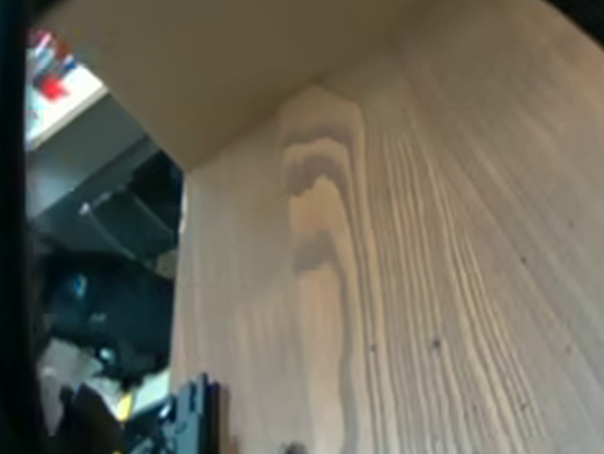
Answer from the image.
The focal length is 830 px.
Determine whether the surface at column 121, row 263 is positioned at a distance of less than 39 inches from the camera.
No.
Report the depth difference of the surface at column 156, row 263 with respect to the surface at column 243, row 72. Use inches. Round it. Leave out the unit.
63
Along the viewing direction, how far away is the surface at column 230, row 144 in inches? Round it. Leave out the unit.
39
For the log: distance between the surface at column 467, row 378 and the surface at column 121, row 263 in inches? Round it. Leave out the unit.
79
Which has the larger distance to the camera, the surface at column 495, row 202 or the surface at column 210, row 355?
surface at column 210, row 355
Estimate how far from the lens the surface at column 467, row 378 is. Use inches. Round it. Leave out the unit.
20
